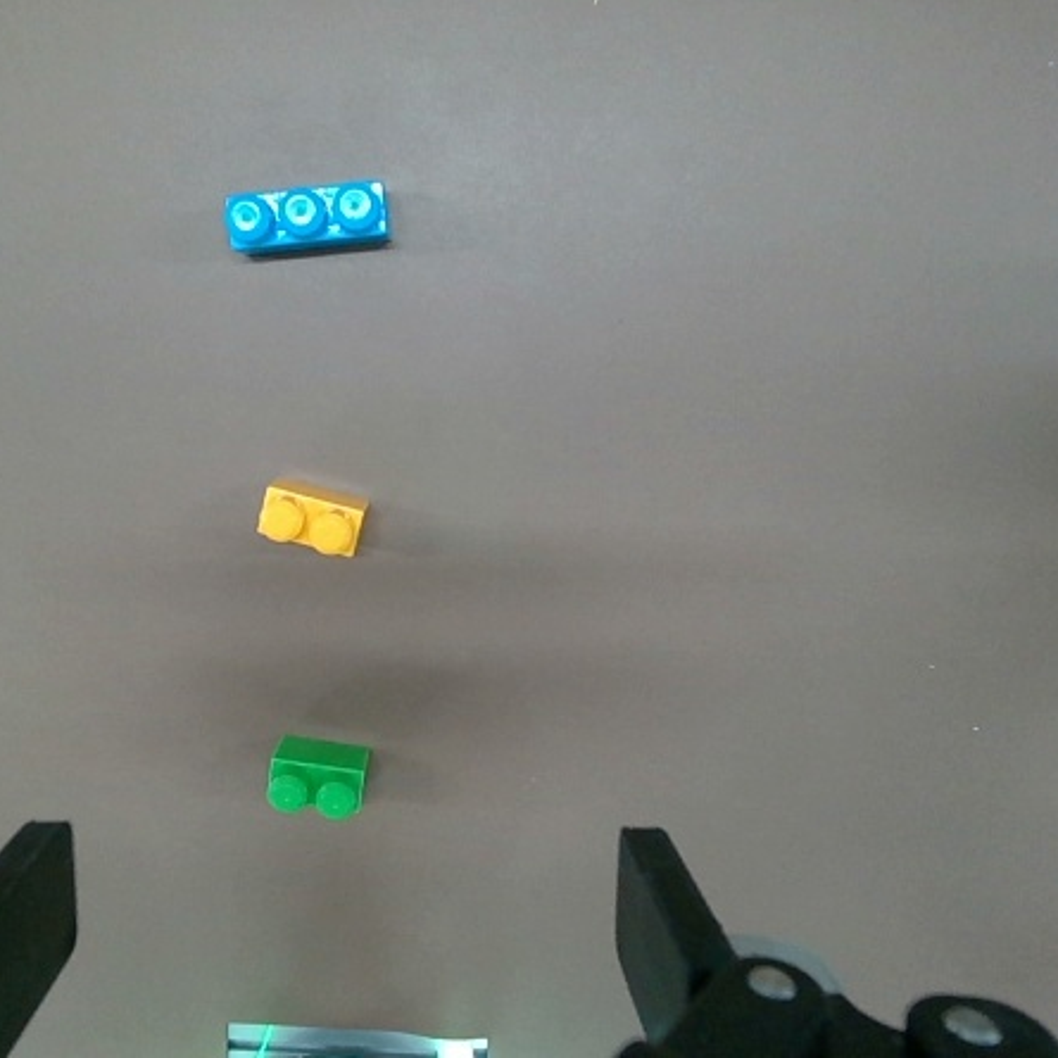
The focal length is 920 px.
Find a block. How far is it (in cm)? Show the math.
Position in the image: (293, 219)
Edge pixels: (227, 226), (386, 210)
Size in the image = √((386 - 227)² + (226 - 210)²) = 160 px
True size ≈ 9.3 cm
Distance = focal length × true size / size in the image = 920 × 9.3 / 160 = 53.5 cm
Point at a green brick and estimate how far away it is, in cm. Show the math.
Position in the image: (319, 773)
Edge pixels: (269, 770), (363, 785)
Size in the image = √((363 - 269)² + (785 - 770)²) = 95 px
True size ≈ 6.3 cm
Distance = focal length × true size / size in the image = 920 × 6.3 / 95 = 61.0 cm
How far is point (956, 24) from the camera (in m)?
0.544
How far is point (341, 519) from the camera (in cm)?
56.7
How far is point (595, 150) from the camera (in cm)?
56.5
